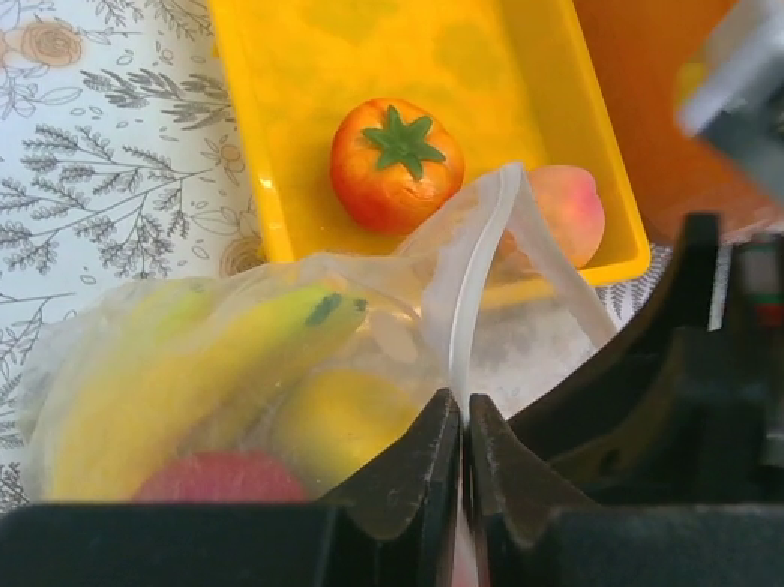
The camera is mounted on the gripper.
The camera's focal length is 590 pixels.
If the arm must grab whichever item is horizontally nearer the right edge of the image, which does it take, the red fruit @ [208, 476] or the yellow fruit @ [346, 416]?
the yellow fruit
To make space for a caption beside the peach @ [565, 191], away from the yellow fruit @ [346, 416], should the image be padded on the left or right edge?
right
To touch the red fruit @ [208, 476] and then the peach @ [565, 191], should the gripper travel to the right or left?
right
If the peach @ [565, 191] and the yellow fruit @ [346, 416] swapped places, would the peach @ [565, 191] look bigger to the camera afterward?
yes
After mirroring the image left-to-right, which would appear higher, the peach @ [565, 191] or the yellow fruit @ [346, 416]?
the peach
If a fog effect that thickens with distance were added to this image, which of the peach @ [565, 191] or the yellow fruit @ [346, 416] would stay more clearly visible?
the yellow fruit
